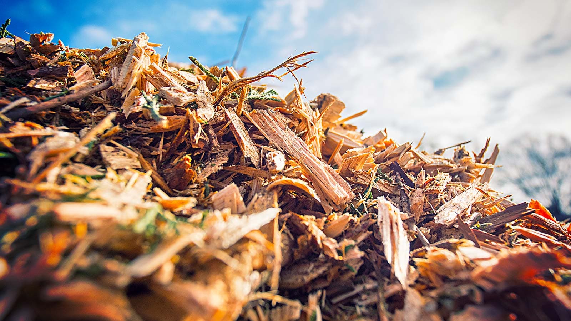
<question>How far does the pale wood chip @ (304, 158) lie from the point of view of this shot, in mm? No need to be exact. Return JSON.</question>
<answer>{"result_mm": 229}</answer>
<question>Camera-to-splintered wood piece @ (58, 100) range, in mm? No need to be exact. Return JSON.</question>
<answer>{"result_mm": 197}</answer>
